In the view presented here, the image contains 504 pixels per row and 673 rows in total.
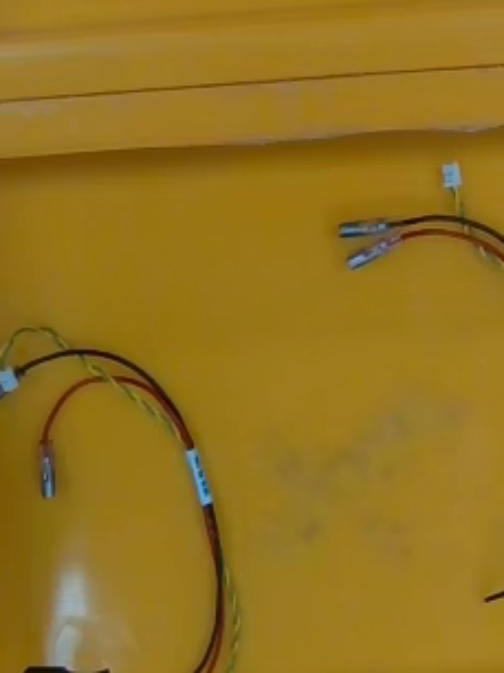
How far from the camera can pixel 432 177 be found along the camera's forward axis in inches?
11.65

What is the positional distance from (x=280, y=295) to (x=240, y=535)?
0.328ft

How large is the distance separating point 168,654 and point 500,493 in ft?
0.498

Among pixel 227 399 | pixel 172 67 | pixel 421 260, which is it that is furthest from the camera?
pixel 227 399

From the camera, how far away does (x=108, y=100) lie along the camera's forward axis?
9.20 inches

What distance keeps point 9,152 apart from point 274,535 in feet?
0.602

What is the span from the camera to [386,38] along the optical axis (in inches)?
8.77

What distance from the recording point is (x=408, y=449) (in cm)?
33.2

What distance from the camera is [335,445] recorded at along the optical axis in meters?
0.333

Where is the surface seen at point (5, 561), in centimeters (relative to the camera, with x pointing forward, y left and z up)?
(36.1, 9.8, -9.0)

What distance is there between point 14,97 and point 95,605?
217 millimetres

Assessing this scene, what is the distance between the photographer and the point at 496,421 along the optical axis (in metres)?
0.325

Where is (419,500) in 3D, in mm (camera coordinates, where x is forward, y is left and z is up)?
(338, -65, -63)

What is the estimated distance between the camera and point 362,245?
1.004ft

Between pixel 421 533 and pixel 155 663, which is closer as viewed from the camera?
pixel 421 533

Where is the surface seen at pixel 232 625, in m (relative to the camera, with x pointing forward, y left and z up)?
(0.364, 0.008, -0.117)

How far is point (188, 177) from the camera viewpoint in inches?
11.92

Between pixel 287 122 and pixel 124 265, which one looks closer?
pixel 287 122

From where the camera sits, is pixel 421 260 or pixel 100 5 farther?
pixel 421 260

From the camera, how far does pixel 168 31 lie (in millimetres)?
233

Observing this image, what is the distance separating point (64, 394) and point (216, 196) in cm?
9.6

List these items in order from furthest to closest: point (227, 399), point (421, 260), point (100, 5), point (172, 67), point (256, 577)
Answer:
point (256, 577)
point (227, 399)
point (421, 260)
point (100, 5)
point (172, 67)

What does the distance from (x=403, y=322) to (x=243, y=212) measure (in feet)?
0.231
